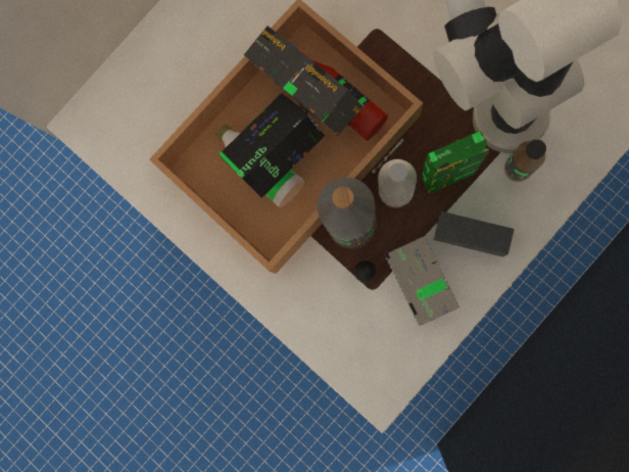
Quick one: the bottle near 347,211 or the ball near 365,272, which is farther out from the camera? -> Between the ball near 365,272 and the bottle near 347,211, the more distant from the lens is the ball.
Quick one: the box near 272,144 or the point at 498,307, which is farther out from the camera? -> Between the point at 498,307 and the box near 272,144, the more distant from the lens is the point at 498,307.
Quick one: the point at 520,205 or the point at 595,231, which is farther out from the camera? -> Between the point at 595,231 and the point at 520,205, the more distant from the lens is the point at 595,231.
